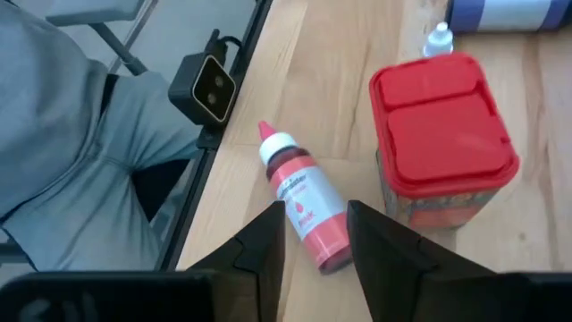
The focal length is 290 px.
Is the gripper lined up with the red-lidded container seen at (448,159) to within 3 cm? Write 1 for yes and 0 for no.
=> 0
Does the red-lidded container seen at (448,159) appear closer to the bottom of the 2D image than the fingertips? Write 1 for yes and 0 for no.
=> 0.
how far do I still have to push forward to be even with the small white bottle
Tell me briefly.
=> 9.9 cm forward.
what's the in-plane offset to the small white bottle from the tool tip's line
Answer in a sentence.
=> Move 8.4 cm to the right and 6.1 cm up.
